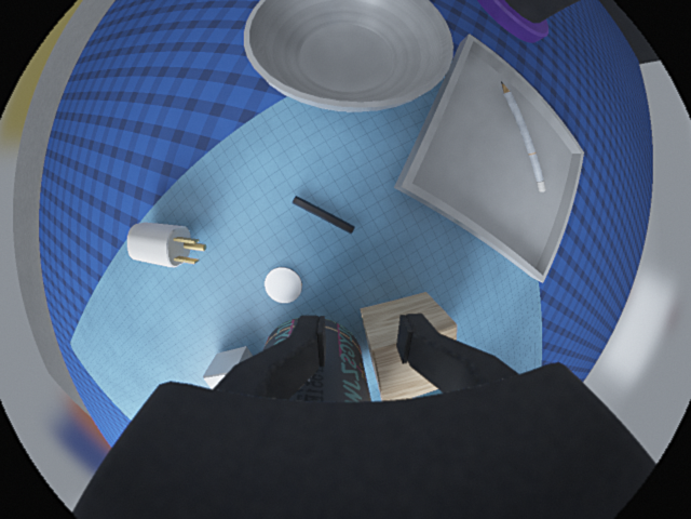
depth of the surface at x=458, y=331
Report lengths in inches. Around 6.8 inches.
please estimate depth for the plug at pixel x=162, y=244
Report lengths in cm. Somewhere near 10.9 centimeters.
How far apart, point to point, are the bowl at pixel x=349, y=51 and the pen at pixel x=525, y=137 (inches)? I'd say 5.7 inches.
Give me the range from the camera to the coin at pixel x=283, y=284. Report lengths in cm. I'd say 14.9 centimeters.
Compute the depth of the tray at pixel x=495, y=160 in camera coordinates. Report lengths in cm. I'd say 13.4 centimeters.
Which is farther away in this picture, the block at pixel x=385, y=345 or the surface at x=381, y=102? The block at pixel x=385, y=345 is deeper.
